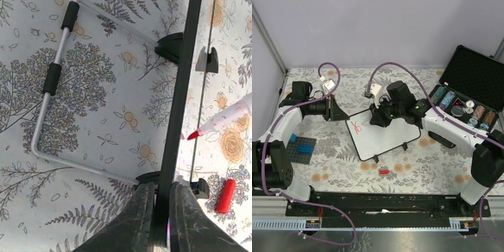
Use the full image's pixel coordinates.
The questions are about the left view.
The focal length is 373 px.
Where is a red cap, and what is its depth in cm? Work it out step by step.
Position in the image: (224, 195)
Edges: (220, 213), (231, 179)
Apparent size = √((231 - 220)² + (213 - 179)²) = 36 px
Physical size ≈ 4.1 cm
Depth = focal length · physical size / apparent size = 373 · 4.1 / 36 = 42.5 cm
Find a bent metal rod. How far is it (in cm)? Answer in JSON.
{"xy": [40, 121], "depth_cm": 29.7}
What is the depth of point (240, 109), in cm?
19.4
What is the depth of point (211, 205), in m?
0.407
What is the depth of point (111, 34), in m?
0.358
